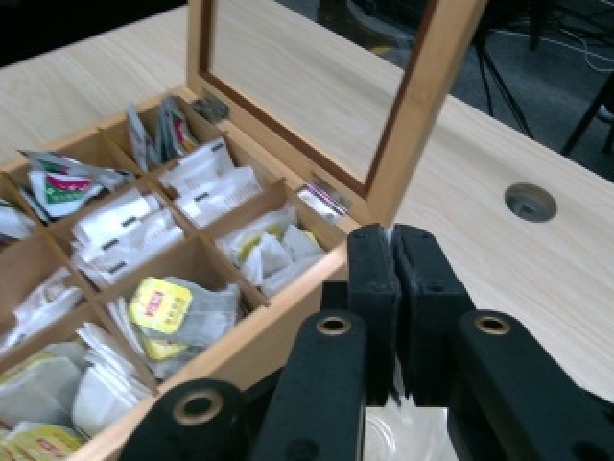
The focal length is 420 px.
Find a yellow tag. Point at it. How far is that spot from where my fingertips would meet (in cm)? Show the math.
Where the fingertips would meet: pixel (383, 254), depth ≈ 11.2 cm
Yellow tag: pixel (160, 302), depth ≈ 24.6 cm
Ahead = object depth − fingertip depth = 24.6 − 11.2 = 13.4 cm
Right of the fingertips ≈ -12.1 cm
Down from the fingertips ≈ 3.6 cm
Distance = √(ahead² + right² + down²) = √(13.4² + (-12.1)² + 3.6²) = 18.4 cm
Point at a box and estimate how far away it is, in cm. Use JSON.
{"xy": [332, 168], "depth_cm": 28.2}
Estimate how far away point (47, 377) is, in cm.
22.4
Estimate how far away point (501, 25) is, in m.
1.86
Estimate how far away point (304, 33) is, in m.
0.28
